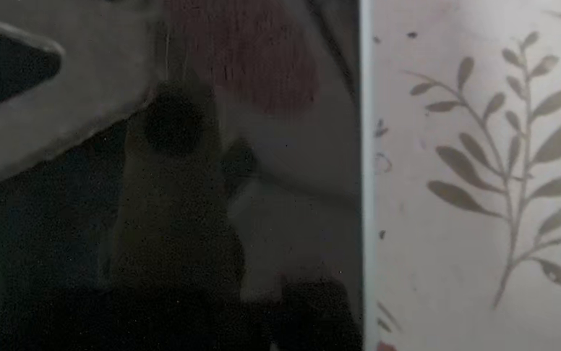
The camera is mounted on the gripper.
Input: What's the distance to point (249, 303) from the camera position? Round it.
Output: 9 cm
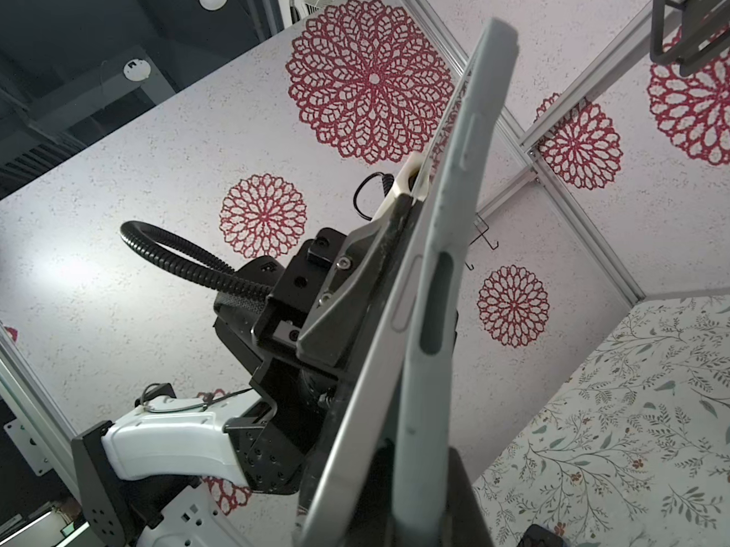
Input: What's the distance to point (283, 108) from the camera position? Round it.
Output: 83 cm
